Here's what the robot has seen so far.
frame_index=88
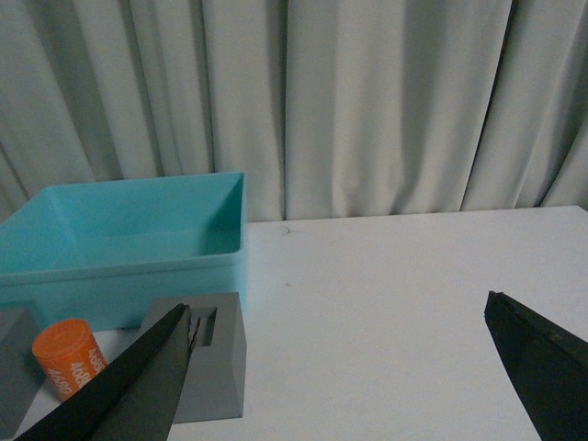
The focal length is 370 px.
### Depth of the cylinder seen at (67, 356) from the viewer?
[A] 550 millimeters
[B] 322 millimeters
B

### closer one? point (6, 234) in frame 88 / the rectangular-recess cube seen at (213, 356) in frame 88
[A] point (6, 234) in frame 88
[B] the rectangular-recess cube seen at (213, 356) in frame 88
B

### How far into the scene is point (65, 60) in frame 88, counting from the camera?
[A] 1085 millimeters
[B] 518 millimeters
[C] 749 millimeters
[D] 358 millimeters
B

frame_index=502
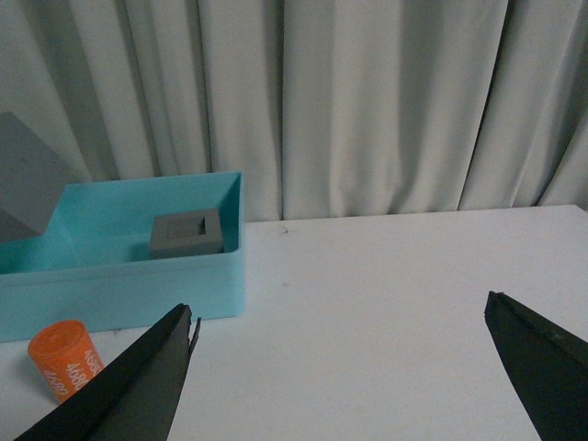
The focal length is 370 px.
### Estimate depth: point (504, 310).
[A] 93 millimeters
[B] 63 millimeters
A

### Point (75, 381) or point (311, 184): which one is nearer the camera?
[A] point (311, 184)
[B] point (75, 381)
B

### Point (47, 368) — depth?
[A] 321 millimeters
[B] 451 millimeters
A

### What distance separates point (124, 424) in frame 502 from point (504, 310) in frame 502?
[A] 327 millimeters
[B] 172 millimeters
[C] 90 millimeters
C

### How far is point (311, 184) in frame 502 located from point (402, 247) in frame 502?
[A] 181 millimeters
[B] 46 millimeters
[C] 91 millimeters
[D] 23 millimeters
A

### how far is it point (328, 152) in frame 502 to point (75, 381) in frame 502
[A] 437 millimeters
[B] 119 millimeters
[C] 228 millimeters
A

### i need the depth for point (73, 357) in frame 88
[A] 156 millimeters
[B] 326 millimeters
B

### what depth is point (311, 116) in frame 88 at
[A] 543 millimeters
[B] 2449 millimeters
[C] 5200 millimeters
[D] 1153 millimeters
A

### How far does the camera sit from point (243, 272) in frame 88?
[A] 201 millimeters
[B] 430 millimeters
B

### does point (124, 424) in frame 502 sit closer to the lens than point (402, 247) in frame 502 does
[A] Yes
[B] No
A

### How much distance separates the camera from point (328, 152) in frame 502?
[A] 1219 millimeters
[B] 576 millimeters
B

